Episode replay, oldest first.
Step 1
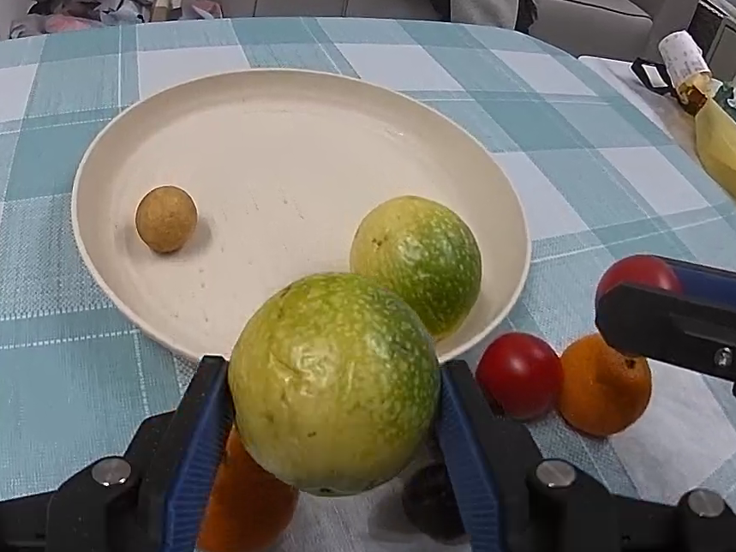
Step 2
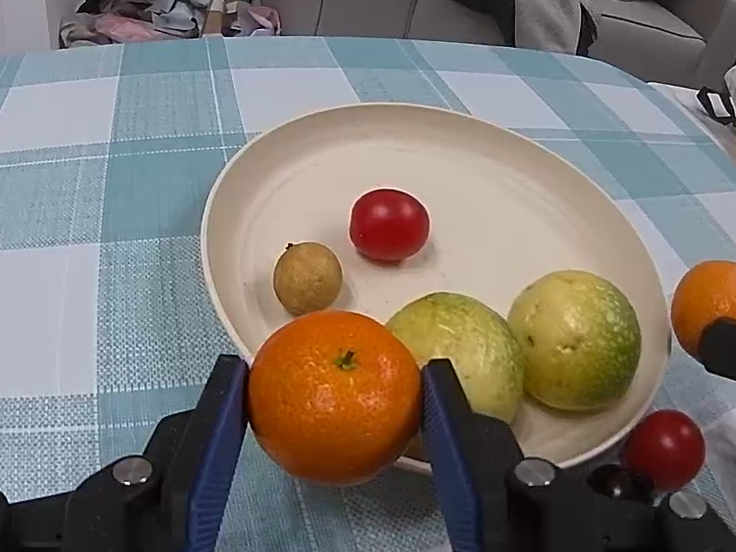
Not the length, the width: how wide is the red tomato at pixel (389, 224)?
1.4 inches

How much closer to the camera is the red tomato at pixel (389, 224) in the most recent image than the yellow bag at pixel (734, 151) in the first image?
13.4 inches

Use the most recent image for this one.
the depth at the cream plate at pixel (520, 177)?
11.7 inches

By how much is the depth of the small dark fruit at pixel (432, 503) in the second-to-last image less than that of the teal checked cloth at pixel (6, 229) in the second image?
3.0 inches

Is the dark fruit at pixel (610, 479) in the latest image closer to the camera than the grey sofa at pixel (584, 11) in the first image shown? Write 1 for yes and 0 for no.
1

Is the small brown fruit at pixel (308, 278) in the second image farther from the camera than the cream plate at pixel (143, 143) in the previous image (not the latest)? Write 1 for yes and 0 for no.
0

